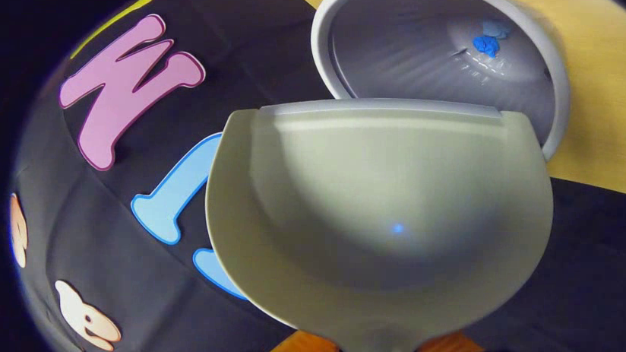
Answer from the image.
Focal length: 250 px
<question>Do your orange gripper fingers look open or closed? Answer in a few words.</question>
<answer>Closed around a handle.</answer>
<question>Range to the pale dustpan @ (x=381, y=205)? In inches, please. Digits only.</question>
<answer>5.7</answer>
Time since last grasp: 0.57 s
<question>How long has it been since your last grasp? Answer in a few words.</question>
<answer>0.57 s</answer>
<question>between the surface at (x=225, y=160) and the surface at (x=530, y=209) which is further from camera</question>
<answer>surface at (x=225, y=160)</answer>
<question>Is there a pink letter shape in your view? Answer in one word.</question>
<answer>Yes</answer>
<question>How far does the surface at (x=402, y=114) lie from the point of view of this shot? In inches, please. Digits only.</question>
<answer>5.4</answer>
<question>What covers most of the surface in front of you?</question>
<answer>A black cloth or sheet with colourful letter shapes on it covers most of the surface.</answer>
